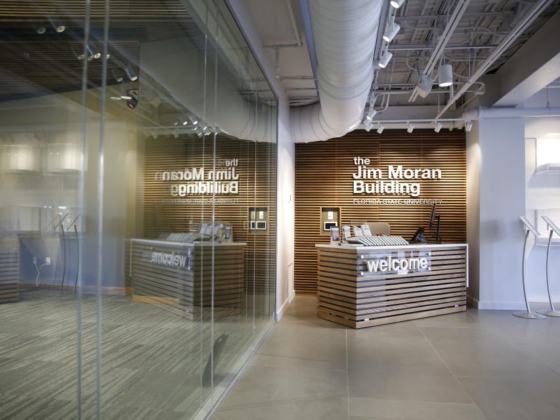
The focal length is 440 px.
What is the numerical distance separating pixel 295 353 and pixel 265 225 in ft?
5.39

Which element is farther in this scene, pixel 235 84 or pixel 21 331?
pixel 235 84

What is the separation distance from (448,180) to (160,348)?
27.7 feet

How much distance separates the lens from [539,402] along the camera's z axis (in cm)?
381

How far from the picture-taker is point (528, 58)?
267 inches

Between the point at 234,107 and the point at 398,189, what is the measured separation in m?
6.26

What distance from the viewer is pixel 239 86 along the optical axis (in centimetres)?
444

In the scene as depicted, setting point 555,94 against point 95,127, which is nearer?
point 95,127

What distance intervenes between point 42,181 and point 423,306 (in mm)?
6869

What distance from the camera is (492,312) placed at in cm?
778

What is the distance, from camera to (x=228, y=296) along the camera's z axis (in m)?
4.00

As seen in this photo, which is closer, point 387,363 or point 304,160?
point 387,363

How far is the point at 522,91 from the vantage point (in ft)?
24.6

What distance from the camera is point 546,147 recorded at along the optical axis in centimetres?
877

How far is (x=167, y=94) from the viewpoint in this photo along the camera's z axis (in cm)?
245

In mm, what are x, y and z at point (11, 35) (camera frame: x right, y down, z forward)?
(-776, -504, 1258)

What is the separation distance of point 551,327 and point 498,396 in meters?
3.41

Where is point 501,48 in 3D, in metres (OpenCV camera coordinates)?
(2.76, -2.00, 5.57)

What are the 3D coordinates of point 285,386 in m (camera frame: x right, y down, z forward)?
(0.05, 1.63, 4.08)

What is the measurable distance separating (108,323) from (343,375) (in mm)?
3106

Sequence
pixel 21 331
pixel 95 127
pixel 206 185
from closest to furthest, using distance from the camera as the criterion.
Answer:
pixel 21 331
pixel 95 127
pixel 206 185

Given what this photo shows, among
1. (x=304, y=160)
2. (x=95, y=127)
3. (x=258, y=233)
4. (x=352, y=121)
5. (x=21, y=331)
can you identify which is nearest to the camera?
(x=21, y=331)

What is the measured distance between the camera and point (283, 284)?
768 cm
